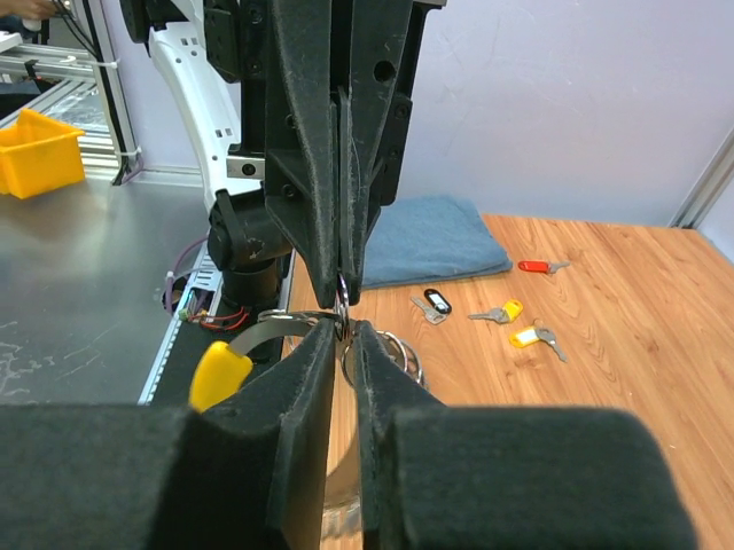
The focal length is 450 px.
What is the true 3D distance from the spot at pixel column 650, row 116 to the spot at pixel column 111, row 354? Use cm. Tell me briefly.
About 85.4 centimetres apart.

Camera distance of the spot at pixel column 442, row 72? Use cm. Tell me briefly.
67.8 centimetres or so.

How far from the camera would you say the spot at pixel column 345, row 258 is? Use cm. Tell me briefly.
14.1 centimetres.

